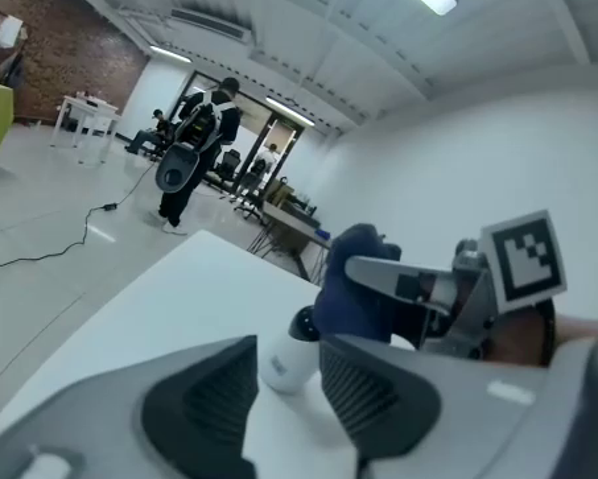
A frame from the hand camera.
<question>Which of pixel (382, 383) and pixel (248, 128) is the camera farther from?</question>
<answer>Pixel (248, 128) is further away.</answer>
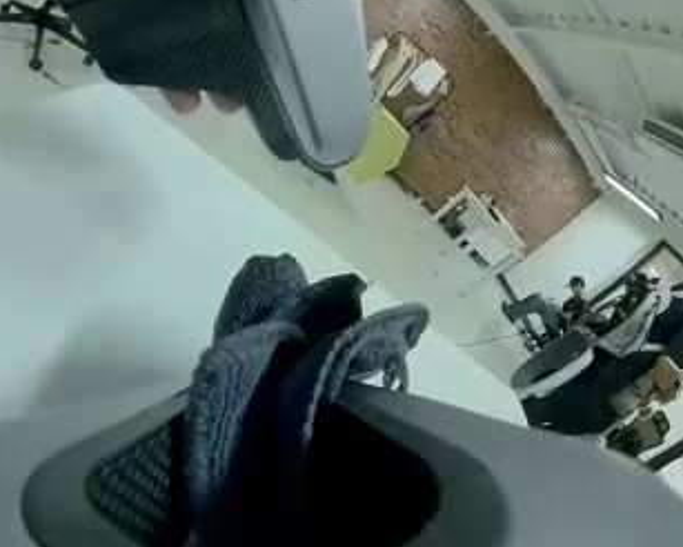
<question>Which of pixel (185, 310) and pixel (199, 210) is the camera farther from?</question>
<answer>Pixel (199, 210) is further away.</answer>
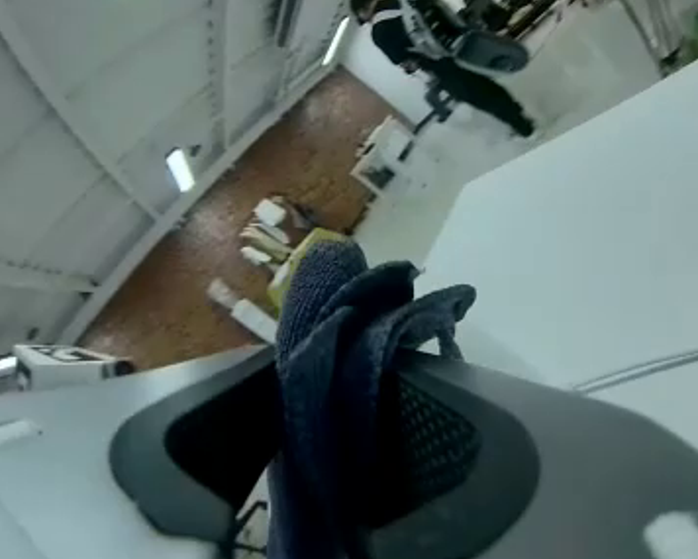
<question>Which of pixel (83, 18) and pixel (497, 312) is the camera farther from?</question>
<answer>Pixel (83, 18) is further away.</answer>
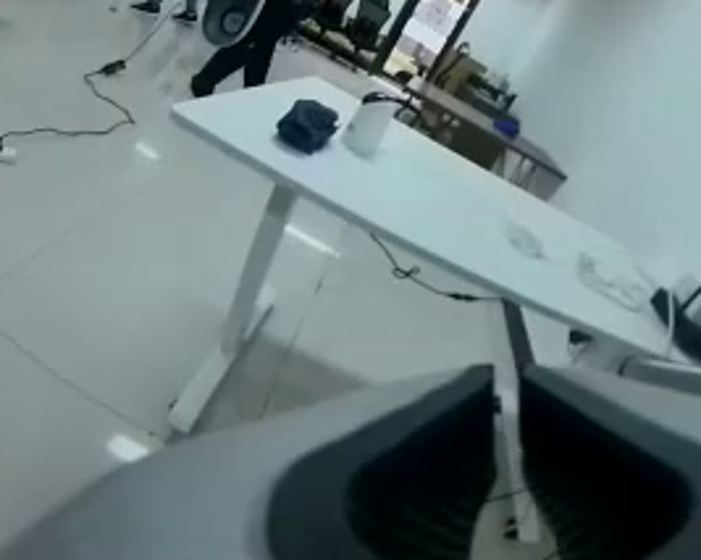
<question>Which of pixel (594, 85) and pixel (342, 385) is the camera farther from?</question>
<answer>Pixel (594, 85) is further away.</answer>
